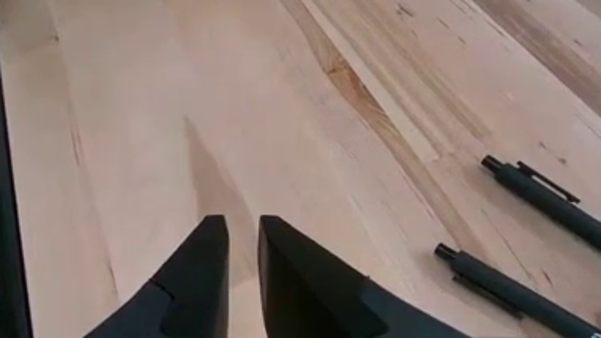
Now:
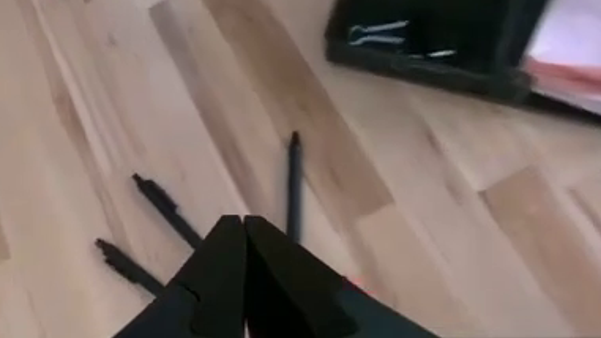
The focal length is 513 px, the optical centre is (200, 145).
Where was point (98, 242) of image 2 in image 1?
[441, 249]
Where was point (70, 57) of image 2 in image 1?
[342, 25]
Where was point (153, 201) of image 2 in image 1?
[522, 193]
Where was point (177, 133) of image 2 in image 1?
[536, 109]
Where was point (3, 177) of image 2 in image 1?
[252, 160]
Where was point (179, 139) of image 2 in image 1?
[542, 116]
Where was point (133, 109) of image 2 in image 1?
[454, 81]
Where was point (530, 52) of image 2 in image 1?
out of view
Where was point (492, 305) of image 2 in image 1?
out of view
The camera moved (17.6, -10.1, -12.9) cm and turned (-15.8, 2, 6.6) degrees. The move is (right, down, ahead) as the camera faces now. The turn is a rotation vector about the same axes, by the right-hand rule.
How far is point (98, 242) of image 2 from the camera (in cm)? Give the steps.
Same point in image 1: (441, 249)
Lens distortion: small
Corrected for the turn = (441, 249) rotated by (15.8, -2, -6.6) degrees = (419, 79)
Shift in x = 419 - 98 = 321 px
Pixels from centre = 419 - 200 = 219 px
Depth = (focal length * move right - pixels from centre * move ahead) / shift = (513 * 17.6 - 219 * (-12.9)) / 321 = (9028.8 - (-2825.1)) / 321 = 11853.9 / 321 = 36.9 cm
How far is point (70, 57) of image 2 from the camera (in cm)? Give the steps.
Same point in image 1: (342, 25)
Lens distortion: small
Corrected for the turn = (342, 25) rotated by (15.8, -2, -6.6) degrees = (313, -154)
Shift in x = 313 - 70 = 243 px
Pixels from centre = 313 - 200 = 113 px
Depth = (focal length * move right - pixels from centre * move ahead) / shift = (513 * 17.6 - 113 * (-12.9)) / 243 = (9028.8 - (-1457.7)) / 243 = 10486.5 / 243 = 43.2 cm
